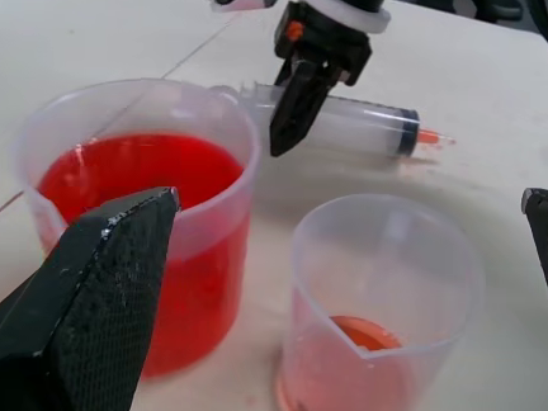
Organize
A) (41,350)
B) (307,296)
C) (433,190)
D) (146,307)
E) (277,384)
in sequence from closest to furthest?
(41,350) → (146,307) → (307,296) → (277,384) → (433,190)

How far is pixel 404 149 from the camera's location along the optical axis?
0.366m

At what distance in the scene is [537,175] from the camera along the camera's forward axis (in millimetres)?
380

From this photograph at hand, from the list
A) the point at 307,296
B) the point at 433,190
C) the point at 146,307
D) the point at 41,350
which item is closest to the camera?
the point at 41,350

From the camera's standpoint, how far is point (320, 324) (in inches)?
6.93

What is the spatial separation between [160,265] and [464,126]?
1.263ft

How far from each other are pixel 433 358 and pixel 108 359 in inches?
5.43

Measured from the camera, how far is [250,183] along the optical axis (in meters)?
0.199

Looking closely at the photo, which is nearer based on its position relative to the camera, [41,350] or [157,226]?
[41,350]

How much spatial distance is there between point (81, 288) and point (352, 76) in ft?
0.903

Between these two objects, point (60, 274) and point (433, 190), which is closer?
point (60, 274)

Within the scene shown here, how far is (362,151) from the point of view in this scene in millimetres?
372

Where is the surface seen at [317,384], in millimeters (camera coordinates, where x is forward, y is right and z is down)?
(199, 17, 69)

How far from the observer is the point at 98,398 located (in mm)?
69

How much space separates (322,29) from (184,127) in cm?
11.3

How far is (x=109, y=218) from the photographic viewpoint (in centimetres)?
7.8

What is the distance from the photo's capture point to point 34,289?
2.59 inches

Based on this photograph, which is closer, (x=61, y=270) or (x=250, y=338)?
(x=61, y=270)

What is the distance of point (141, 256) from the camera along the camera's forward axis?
0.281 feet

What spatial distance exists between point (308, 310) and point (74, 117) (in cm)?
12.9

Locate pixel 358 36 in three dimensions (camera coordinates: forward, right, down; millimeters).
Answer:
(296, 51, -103)

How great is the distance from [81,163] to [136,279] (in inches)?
6.16

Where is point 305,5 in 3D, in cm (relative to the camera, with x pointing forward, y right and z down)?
(29.2, 1.9, -12.0)
